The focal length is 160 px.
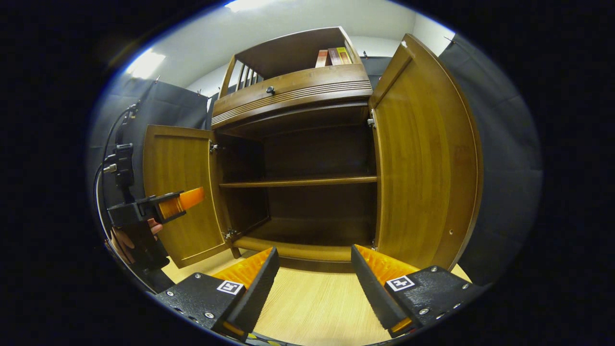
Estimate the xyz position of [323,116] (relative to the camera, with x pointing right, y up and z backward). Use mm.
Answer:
(45, 222, -458)

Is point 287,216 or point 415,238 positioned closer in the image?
point 415,238

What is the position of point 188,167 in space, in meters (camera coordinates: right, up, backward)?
(-0.410, 0.037, -0.404)

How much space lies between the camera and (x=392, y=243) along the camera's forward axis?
24.2 centimetres

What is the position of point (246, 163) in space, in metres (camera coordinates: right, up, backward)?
(-0.304, 0.077, -0.705)

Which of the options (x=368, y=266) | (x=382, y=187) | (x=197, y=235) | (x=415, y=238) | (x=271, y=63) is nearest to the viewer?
(x=368, y=266)

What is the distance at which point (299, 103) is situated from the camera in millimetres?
383

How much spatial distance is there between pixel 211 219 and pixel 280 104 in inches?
20.39

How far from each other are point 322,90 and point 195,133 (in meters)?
0.46

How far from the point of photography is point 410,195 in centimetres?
18.3

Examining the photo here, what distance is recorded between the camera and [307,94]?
1.237 feet

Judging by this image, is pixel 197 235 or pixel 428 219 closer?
pixel 428 219

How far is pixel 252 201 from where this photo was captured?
0.73 meters

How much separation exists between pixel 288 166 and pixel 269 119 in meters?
0.39

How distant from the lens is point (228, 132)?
550mm

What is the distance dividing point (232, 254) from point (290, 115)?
0.72 meters

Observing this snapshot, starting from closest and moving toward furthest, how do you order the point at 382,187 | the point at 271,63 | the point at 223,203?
the point at 382,187
the point at 223,203
the point at 271,63

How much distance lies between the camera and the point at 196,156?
43.5 cm

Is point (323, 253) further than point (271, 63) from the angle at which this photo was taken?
No

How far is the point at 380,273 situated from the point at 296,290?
1.477 ft

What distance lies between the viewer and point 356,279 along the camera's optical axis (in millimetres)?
392

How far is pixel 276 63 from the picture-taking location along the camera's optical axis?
2.279 ft

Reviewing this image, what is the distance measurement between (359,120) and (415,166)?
44.4cm
